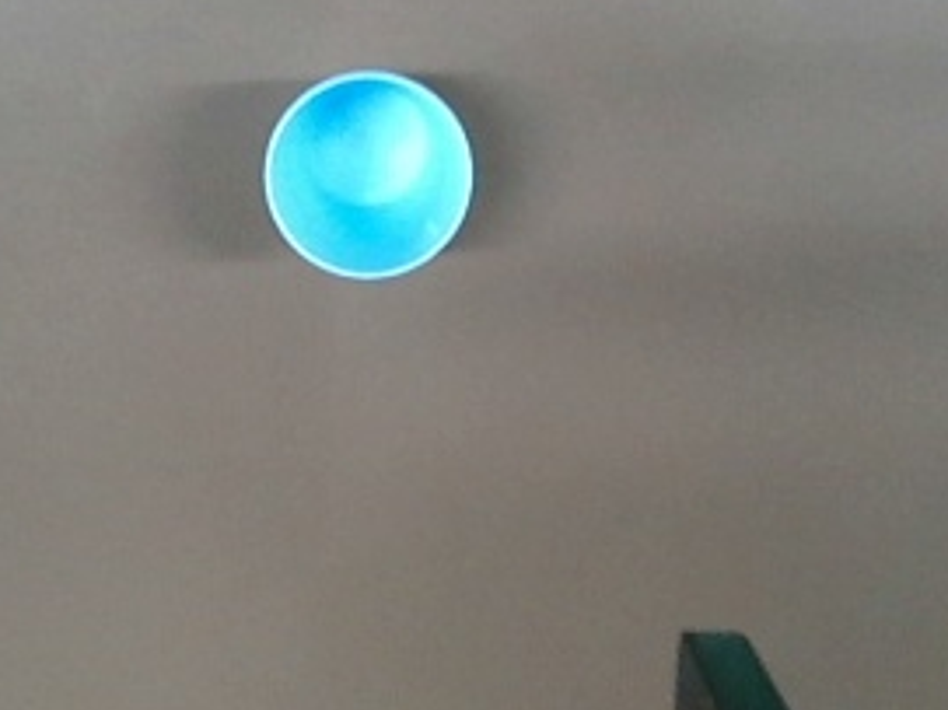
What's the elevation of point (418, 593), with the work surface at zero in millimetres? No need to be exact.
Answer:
Its height is 0mm.
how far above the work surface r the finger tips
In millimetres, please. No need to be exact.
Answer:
I'd estimate 425mm.
